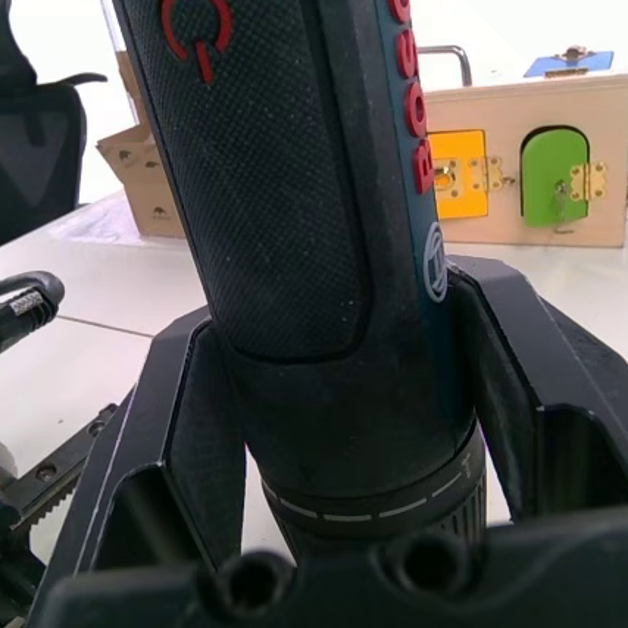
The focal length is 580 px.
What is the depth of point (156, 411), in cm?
6.9
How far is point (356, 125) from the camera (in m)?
0.064
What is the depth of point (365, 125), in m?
0.064
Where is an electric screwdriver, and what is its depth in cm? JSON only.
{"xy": [269, 38], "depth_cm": 6.1}
